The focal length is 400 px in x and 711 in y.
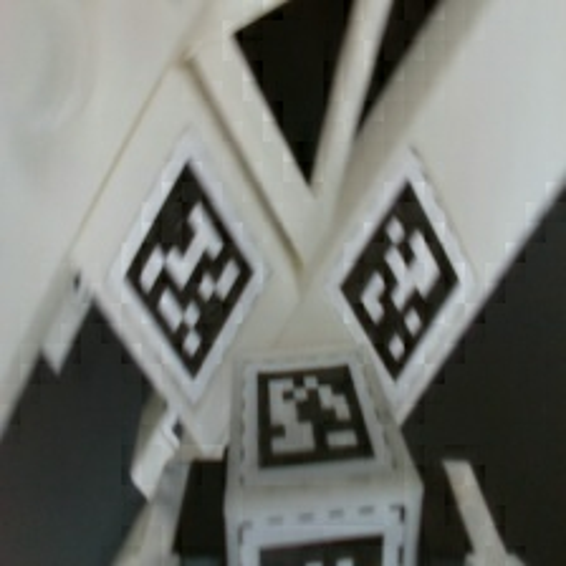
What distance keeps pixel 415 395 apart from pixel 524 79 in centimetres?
4.2

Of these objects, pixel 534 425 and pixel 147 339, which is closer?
pixel 147 339

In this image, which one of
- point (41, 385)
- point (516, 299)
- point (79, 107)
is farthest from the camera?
point (41, 385)

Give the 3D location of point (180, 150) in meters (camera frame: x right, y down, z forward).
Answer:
(-0.020, -0.014, 0.077)

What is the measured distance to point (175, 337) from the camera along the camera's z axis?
0.273 ft

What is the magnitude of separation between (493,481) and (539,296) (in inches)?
1.78

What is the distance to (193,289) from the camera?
0.082m

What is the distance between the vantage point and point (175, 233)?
3.13 inches

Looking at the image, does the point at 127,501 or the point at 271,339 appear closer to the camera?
the point at 271,339

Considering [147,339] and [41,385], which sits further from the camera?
[41,385]

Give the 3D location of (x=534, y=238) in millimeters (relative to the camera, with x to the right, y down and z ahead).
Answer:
(88, -8, 142)

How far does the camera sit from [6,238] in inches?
3.03

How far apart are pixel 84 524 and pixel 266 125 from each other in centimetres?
16.5

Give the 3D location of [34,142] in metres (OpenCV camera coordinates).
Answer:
(-0.047, -0.014, 0.074)

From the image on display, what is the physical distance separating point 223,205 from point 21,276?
0.040 meters

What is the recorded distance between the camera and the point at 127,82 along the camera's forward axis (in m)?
0.074

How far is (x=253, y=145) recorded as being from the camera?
85 mm

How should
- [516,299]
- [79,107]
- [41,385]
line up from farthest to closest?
[41,385]
[516,299]
[79,107]

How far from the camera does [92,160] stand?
0.248 feet

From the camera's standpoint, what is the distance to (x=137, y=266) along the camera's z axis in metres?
0.080

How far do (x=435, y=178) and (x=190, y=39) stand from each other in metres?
0.051

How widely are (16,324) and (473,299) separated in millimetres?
94

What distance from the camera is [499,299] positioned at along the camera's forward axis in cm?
14.6
